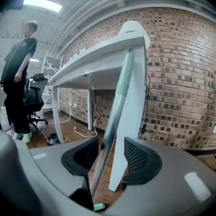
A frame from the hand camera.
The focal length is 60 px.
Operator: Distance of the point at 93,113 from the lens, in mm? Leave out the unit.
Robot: 1032
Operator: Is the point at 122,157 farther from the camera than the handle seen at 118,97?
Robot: Yes
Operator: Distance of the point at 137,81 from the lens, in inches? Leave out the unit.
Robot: 4.6
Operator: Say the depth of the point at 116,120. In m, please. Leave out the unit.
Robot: 0.100
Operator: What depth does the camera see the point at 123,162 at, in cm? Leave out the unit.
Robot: 17.8
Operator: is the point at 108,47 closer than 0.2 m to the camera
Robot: Yes
